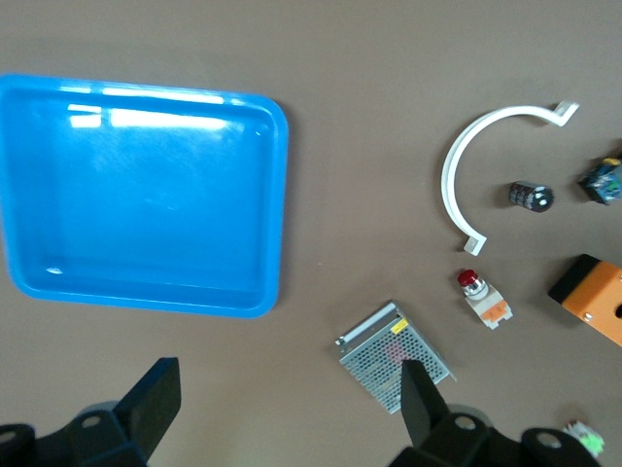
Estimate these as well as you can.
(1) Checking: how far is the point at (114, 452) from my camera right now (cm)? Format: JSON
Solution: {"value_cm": 8.5}
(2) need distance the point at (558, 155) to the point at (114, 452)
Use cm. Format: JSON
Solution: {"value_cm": 51.4}
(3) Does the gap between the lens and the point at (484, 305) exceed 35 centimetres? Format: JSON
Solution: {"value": true}
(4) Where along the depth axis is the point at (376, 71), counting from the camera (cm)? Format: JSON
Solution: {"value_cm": 42.1}
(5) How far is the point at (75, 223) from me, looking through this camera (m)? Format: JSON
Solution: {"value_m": 0.471}
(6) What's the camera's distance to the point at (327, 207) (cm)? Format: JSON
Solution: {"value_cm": 46.4}
